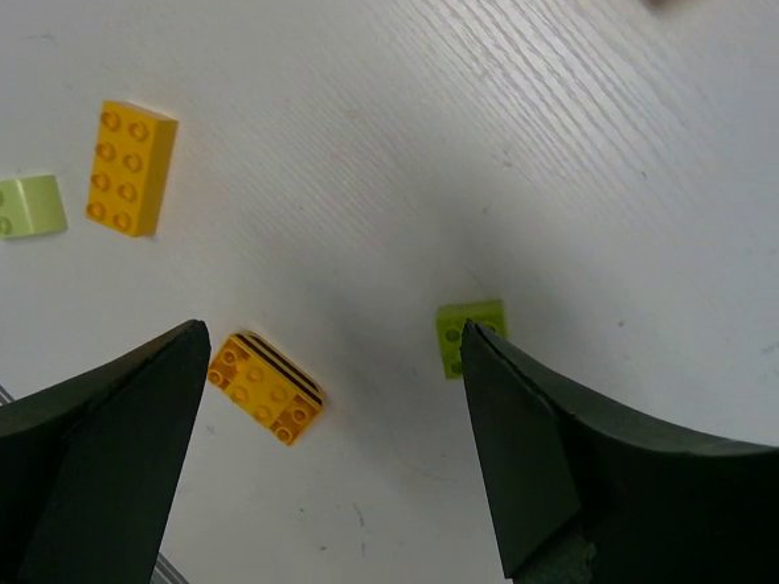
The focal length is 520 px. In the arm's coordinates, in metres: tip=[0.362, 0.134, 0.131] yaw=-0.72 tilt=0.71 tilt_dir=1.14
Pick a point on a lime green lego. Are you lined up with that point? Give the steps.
Lime green lego: at (13, 208)
Going straight down, the gripper lands at: (399, 261)
Offset right in the image ≈ -0.215 m
Offset up in the image ≈ 0.022 m
Image right, in the arm's axes = (cos(yaw), sin(yaw)) = (cos(-0.72), sin(-0.72)) = (0.752, -0.659)
Image up, in the arm's axes = (-sin(yaw), cos(yaw)) = (0.659, 0.752)
Move = offset right × image right + offset up × image up = -0.215 × (0.752, -0.659) + 0.022 × (0.659, 0.752) = (-0.147, 0.158) m
Goal = tip + move = (0.362, 0.134) + (-0.147, 0.158) = (0.215, 0.292) m
Distance to move = √((-0.147)² + 0.158²) = 0.216 m
Lined up (within 0.02 m)? 0.216 ≥ 0.02, so no
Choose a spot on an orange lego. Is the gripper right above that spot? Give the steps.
Orange lego: at (136, 135)
Going straight down, the gripper lands at: (399, 261)
Offset right in the image ≈ -0.130 m
Offset up in the image ≈ 0.060 m
Image right, in the arm's axes = (cos(yaw), sin(yaw)) = (cos(-0.72), sin(-0.72)) = (0.752, -0.659)
Image up, in the arm's axes = (-sin(yaw), cos(yaw)) = (0.659, 0.752)
Move = offset right × image right + offset up × image up = -0.130 × (0.752, -0.659) + 0.060 × (0.659, 0.752) = (-0.058, 0.131) m
Goal = tip + move = (0.362, 0.134) + (-0.058, 0.131) = (0.304, 0.265) m
Distance to move = √((-0.058)² + 0.131²) = 0.143 m
Lined up (within 0.02 m)? 0.143 ≥ 0.02, so no
